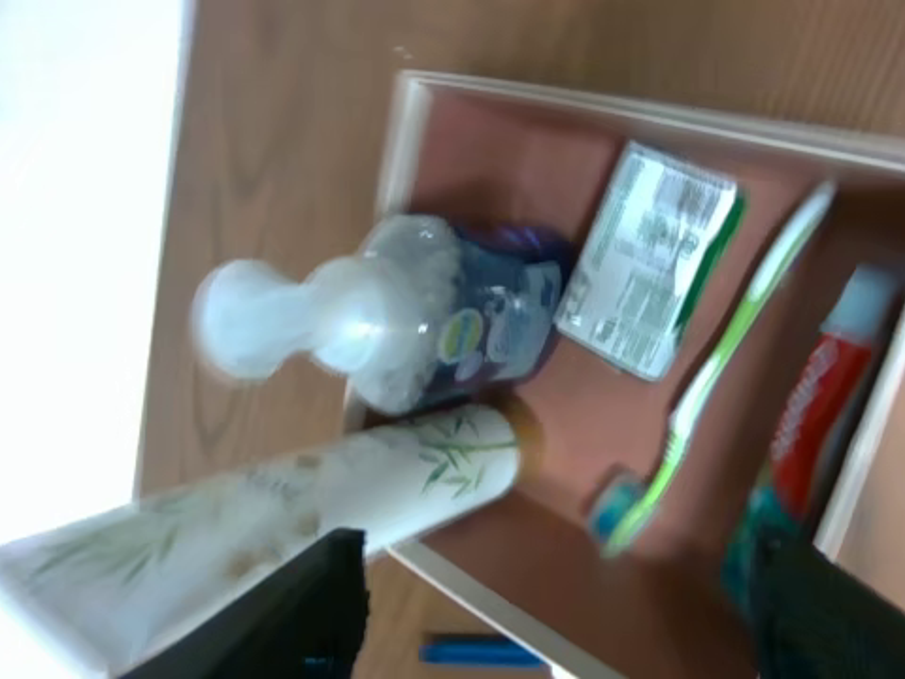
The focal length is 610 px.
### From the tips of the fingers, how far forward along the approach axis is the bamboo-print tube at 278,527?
around 7 centimeters

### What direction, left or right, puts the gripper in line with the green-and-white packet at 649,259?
right

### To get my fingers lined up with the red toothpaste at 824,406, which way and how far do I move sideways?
10 centimeters right

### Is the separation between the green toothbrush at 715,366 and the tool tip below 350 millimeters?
yes

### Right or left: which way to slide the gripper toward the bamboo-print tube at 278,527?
left

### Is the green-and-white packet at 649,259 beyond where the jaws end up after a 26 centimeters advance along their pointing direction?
no

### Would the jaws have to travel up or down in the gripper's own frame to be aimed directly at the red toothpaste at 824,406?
down

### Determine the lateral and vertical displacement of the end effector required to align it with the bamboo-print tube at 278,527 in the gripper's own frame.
8 centimeters left / 6 centimeters down

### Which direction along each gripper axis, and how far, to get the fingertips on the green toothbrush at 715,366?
7 centimeters right / 5 centimeters down / 16 centimeters forward

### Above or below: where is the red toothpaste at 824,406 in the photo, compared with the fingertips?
above

